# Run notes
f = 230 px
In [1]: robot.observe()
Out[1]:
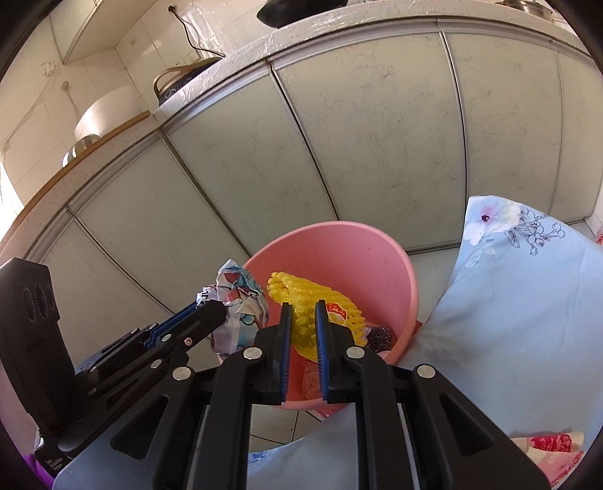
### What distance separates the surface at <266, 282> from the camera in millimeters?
319

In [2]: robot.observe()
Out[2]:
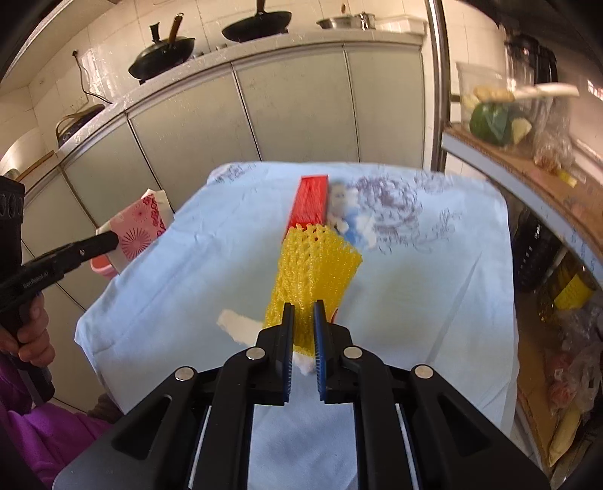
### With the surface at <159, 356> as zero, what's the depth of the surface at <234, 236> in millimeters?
112

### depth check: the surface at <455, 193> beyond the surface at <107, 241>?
Yes

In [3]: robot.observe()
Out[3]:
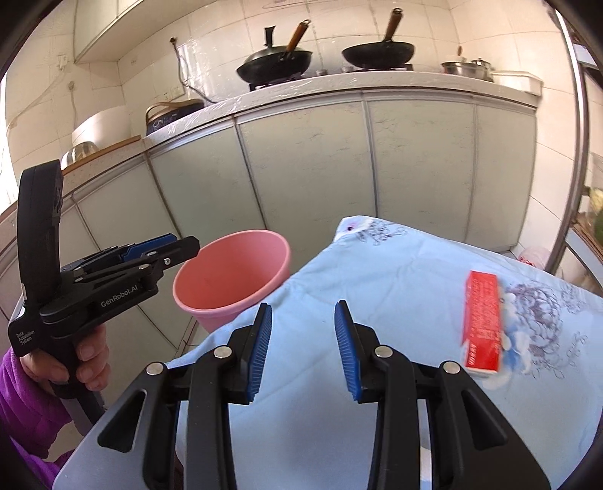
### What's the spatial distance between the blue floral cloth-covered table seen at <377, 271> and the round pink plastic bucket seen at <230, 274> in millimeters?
326

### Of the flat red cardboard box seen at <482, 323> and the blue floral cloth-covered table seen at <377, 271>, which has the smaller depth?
flat red cardboard box

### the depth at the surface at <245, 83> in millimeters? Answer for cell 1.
432

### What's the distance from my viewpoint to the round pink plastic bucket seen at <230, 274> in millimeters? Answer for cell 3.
501

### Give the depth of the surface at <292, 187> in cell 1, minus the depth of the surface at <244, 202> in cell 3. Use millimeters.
-147

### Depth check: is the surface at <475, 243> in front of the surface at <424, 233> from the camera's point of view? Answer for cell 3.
No

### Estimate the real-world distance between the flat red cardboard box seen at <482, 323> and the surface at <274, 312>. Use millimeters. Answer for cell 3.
255

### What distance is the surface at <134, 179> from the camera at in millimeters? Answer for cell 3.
629

